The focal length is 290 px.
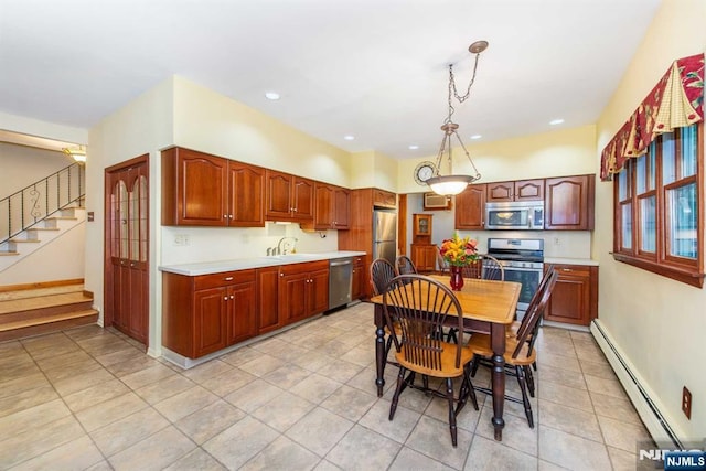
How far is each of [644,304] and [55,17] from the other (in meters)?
4.74

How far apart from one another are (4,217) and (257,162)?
17.4ft

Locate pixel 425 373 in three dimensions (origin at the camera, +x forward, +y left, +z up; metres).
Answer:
(1.80, -0.45, -0.85)

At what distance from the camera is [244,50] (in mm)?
2412

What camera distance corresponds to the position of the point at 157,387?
2.39 meters

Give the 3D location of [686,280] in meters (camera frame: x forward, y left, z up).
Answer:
(1.53, -1.77, -0.24)

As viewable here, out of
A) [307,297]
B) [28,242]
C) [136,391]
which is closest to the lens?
[136,391]

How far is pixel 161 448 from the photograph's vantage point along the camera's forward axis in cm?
173

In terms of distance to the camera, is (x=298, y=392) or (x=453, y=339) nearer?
(x=298, y=392)

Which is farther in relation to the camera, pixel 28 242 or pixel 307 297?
pixel 28 242

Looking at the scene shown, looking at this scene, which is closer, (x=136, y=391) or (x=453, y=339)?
(x=136, y=391)

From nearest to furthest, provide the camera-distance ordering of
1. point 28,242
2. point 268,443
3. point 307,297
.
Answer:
point 268,443 → point 307,297 → point 28,242

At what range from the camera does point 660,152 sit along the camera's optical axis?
2.00 metres

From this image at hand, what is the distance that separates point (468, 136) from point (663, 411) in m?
3.77

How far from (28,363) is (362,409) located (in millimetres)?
3238

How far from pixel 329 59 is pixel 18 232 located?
6.45 m

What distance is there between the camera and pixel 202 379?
2521mm

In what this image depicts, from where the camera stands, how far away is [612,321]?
298 cm

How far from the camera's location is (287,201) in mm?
3980

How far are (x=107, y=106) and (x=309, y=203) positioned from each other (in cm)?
264

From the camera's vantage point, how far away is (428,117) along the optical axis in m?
3.75

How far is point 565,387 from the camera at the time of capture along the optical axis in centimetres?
241

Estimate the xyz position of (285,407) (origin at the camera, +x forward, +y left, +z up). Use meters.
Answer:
(2.14, 0.50, -1.27)
